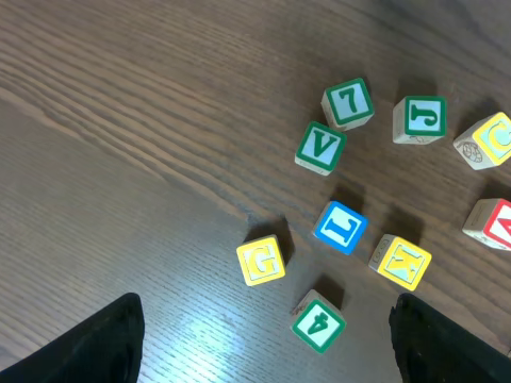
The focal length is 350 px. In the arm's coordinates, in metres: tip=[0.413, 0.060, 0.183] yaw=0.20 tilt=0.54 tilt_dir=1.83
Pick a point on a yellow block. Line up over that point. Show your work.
Yellow block: pixel (260, 259)
Going straight down, the gripper lands at: (270, 256)
Gap right in the picture ≈ -0.007 m
Gap up in the picture ≈ -0.003 m
Picture right, in the arm's axes = (cos(yaw), sin(yaw)) = (cos(0.20), sin(0.20)) = (0.980, 0.199)
Picture up, in the arm's axes = (-sin(yaw), cos(yaw)) = (-0.199, 0.980)
Move = gap right × picture right + gap up × picture up = -0.007 × (0.980, 0.199) + (-0.003) × (-0.199, 0.980) = (-0.006, -0.004) m
New position = tip + move = (0.413, 0.060) + (-0.006, -0.004) = (0.407, 0.056) m
Length of the move = √((-0.006)² + (-0.004)²) = 0.007 m
Lined up already (within 0.02 m)? 0.007 < 0.02, so yes
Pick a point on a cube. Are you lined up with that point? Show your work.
Cube: pixel (492, 139)
Going straight down, the gripper lands at: (270, 256)
Gap right in the picture ≈ 0.162 m
Gap up in the picture ≈ 0.085 m
Picture right, in the arm's axes = (cos(yaw), sin(yaw)) = (cos(0.20), sin(0.20)) = (0.980, 0.199)
Picture up, in the arm's axes = (-sin(yaw), cos(yaw)) = (-0.199, 0.980)
Move = gap right × picture right + gap up × picture up = 0.162 × (0.980, 0.199) + 0.085 × (-0.199, 0.980) = (0.142, 0.116) m
New position = tip + move = (0.413, 0.060) + (0.142, 0.116) = (0.555, 0.176) m
Length of the move = √(0.142² + 0.116²) = 0.183 m
Lined up (within 0.02 m)? 0.183 ≥ 0.02, so no
